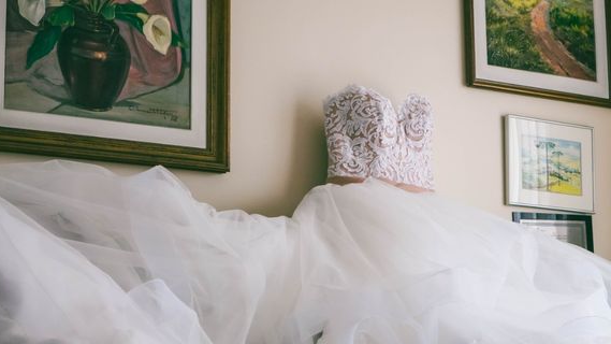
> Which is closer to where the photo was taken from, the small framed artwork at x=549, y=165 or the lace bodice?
The lace bodice.
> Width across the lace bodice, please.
1.2 feet.
